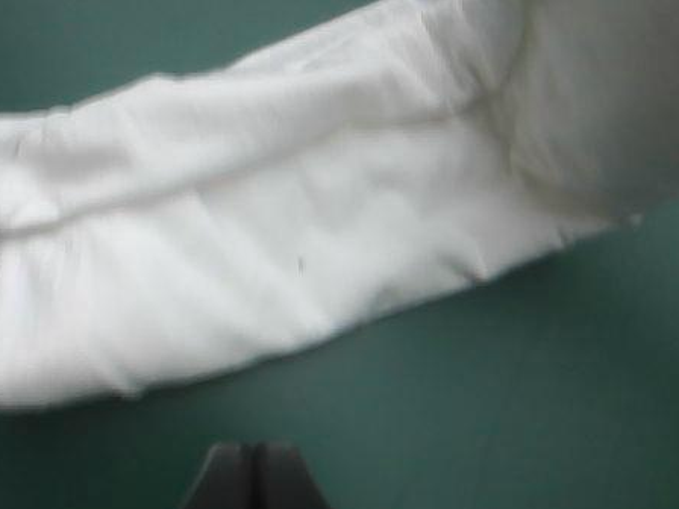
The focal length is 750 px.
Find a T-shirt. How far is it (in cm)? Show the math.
Pixel: (258, 264)
Opposite edges: (310, 29), (401, 308)
Span in pixels = √((401 - 310)² + (308 - 29)²) = 293 px
Real span ≈ 12.8 cm
Distance from the camera = focal length × real span / span in pixels = 750 × 12.8 / 293 = 32.8 cm
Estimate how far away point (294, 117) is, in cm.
31.0
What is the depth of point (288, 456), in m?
0.111
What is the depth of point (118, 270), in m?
0.298
